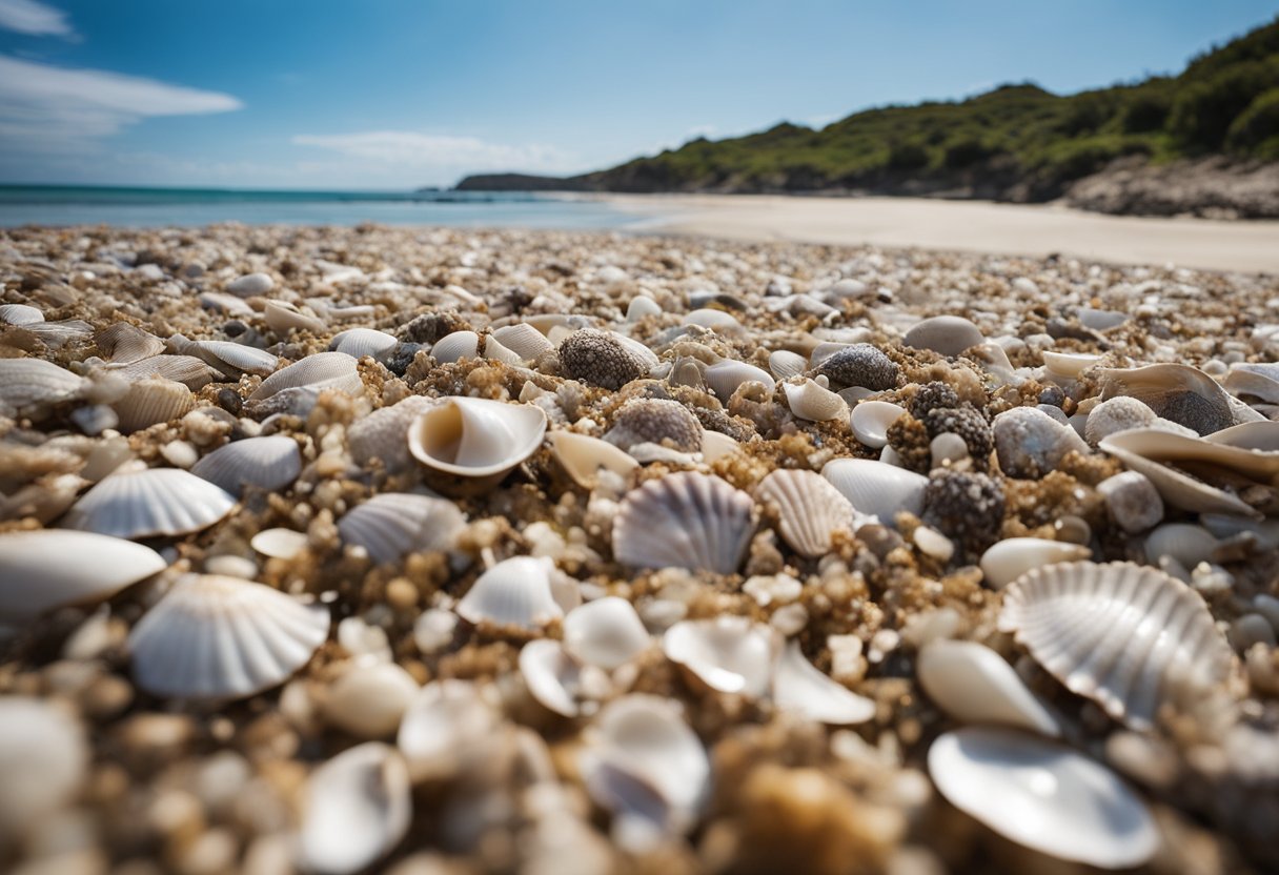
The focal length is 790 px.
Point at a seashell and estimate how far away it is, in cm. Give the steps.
Location: (1117, 633)
Edges: (1005, 597), (1230, 669)
Size in the image = sqrt((1230 - 1005)^2 + (669 - 597)^2) = 236 px
Real size ≈ 4.1 cm
Distance from the camera = focal length * real size / size in the image = 790 * 4.1 / 236 = 13.7 cm
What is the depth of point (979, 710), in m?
0.12
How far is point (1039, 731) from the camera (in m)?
0.12
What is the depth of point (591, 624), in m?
0.14
